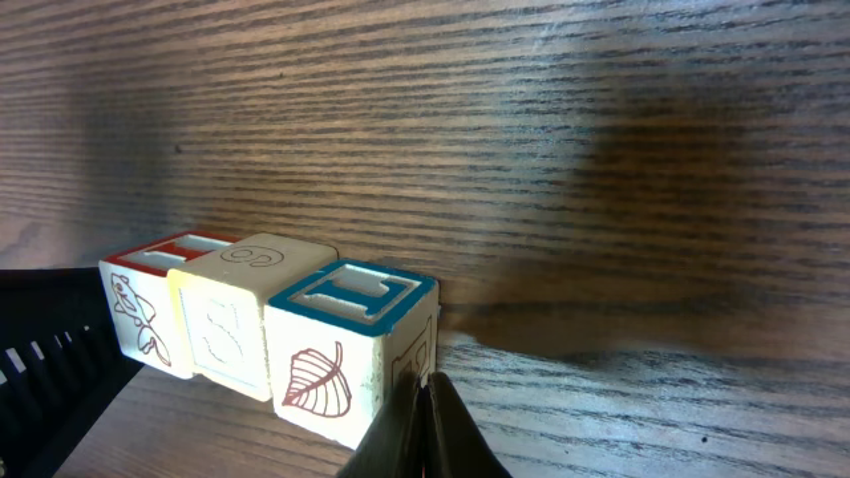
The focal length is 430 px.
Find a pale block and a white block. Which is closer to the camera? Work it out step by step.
Pale block: pixel (352, 319), depth ≈ 8.6 cm
White block: pixel (134, 270), depth ≈ 11.0 cm
Depths: 8.6 < 11.0
Closer: pale block
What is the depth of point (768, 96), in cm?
7.0
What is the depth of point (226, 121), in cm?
12.2
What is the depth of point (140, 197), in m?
0.15
